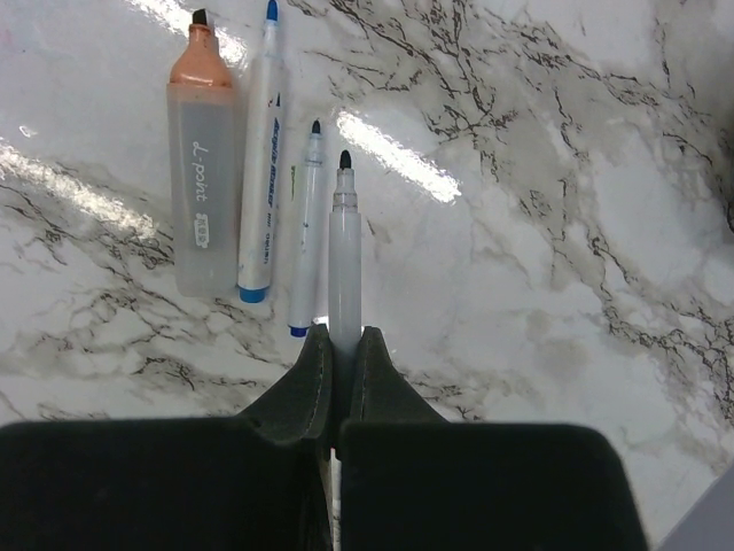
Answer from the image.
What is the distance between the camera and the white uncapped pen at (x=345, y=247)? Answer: 12.4 centimeters.
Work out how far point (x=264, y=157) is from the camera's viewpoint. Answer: 16.7 centimeters.
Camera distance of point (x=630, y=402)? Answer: 23.5 centimeters.
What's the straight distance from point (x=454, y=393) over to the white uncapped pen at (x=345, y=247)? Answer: 12.4 centimeters.
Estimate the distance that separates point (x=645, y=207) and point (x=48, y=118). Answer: 25.0 centimeters.
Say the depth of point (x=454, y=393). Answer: 21.9 centimeters.
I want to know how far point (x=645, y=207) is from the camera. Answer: 20.6 centimeters.
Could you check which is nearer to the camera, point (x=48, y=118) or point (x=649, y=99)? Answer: Point (x=48, y=118).
